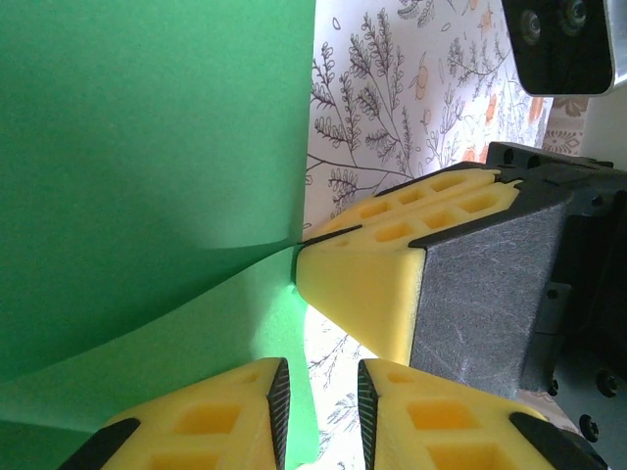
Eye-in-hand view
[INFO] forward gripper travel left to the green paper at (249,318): 0.6 in
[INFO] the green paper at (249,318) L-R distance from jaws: left by 0.8 in
